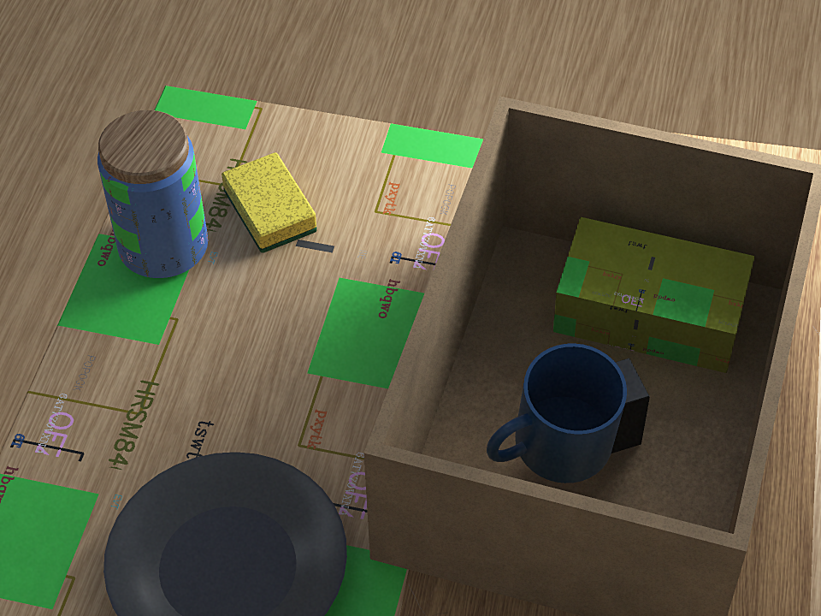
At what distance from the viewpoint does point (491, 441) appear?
53.93 inches

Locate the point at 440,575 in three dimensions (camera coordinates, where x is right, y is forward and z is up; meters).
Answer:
(0.026, 1.449, -0.227)

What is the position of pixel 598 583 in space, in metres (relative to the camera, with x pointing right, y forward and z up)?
(0.151, 1.379, -0.223)

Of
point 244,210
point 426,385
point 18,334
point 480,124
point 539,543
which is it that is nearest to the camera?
point 539,543

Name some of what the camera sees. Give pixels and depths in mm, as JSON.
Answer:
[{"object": "plate", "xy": [227, 542], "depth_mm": 1472}, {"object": "sponge", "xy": [269, 202], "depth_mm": 1673}]

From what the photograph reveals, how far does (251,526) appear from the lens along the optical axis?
4.860 feet

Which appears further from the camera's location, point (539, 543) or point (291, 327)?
point (291, 327)

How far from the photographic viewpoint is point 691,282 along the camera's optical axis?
1556 mm

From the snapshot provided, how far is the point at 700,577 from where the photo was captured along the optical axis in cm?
132.2

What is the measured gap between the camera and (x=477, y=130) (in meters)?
3.012

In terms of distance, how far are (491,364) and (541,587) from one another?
9.83 inches

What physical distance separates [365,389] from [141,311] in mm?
234

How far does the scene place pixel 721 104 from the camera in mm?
3043

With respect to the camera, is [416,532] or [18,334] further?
[18,334]

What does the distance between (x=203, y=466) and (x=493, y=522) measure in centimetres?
29.0

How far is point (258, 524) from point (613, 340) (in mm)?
371

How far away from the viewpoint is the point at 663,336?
1.558 metres

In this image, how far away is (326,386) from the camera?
157.4 cm
